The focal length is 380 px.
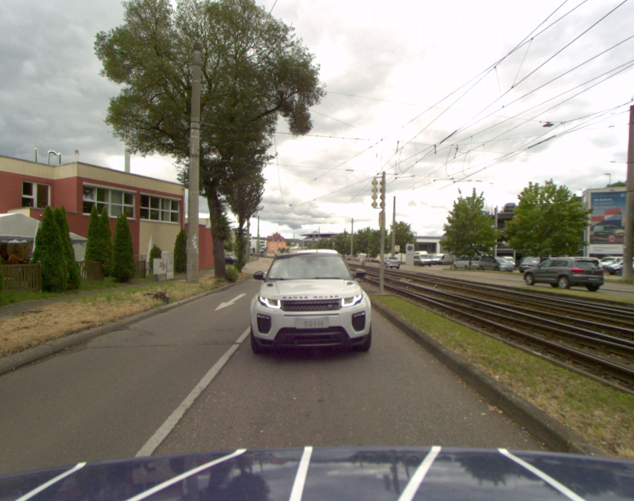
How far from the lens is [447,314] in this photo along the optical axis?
10.9 metres

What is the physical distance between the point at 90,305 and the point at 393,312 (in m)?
8.20

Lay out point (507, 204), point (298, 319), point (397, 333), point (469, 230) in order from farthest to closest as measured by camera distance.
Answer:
point (507, 204) > point (469, 230) > point (397, 333) > point (298, 319)

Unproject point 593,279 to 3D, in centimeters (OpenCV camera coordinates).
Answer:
(1283, 135, 1786)

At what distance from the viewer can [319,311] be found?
530cm

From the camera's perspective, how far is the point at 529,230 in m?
33.6

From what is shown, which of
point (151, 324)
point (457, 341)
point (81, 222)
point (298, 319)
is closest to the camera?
point (298, 319)

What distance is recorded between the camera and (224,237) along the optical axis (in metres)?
20.7

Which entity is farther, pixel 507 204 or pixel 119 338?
pixel 507 204

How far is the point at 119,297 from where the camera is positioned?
36.4 ft

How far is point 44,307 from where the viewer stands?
1124 centimetres

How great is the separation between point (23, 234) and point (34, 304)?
5.68 m

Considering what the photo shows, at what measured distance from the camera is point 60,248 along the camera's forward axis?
13296mm

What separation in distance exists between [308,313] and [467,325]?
18.3 ft

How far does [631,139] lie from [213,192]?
26052 mm

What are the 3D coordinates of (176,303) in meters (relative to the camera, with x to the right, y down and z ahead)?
(-4.64, 1.77, 12.35)

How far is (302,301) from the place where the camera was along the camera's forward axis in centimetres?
550

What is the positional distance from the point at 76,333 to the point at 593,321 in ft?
39.4

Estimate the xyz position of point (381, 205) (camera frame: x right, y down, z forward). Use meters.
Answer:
(2.41, -1.67, 14.31)

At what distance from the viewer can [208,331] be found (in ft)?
27.9

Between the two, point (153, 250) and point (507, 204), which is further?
point (507, 204)

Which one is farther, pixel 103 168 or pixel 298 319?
pixel 103 168

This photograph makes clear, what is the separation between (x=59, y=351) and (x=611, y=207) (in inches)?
2543
